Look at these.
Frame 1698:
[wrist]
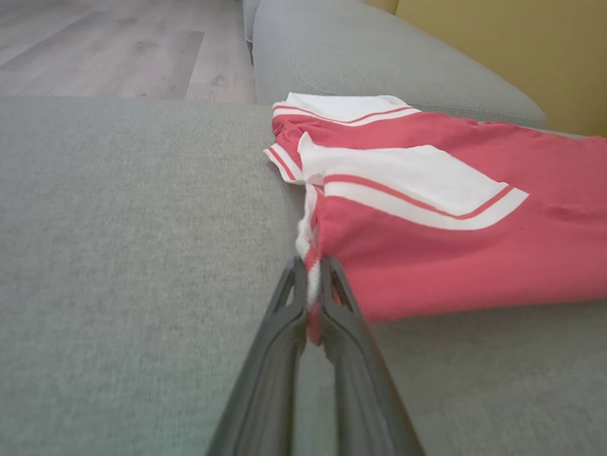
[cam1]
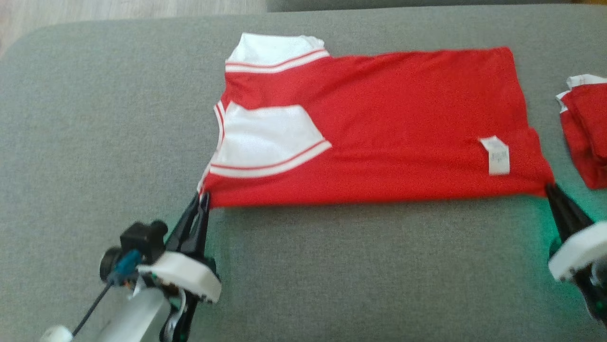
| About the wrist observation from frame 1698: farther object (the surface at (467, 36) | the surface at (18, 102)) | The surface at (467, 36) |
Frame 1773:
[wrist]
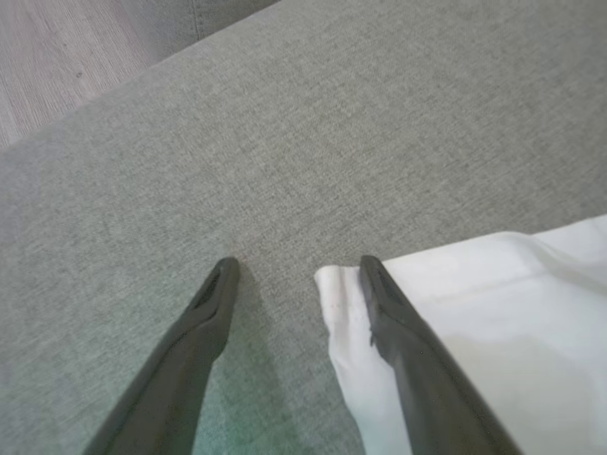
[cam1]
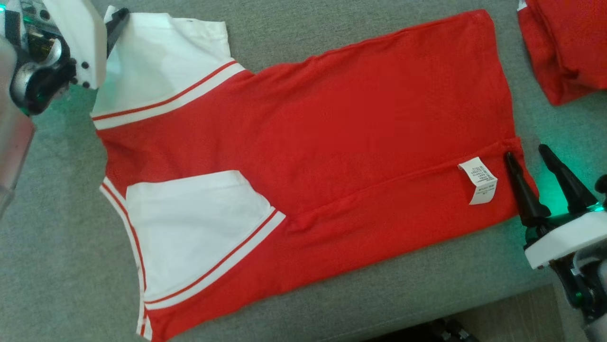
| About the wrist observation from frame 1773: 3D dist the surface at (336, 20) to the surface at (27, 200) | 16 centimetres |
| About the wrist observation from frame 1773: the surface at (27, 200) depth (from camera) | 13 centimetres |
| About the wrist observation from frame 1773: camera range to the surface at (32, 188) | 13 centimetres |
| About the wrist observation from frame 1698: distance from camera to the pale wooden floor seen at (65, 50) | 141 centimetres |
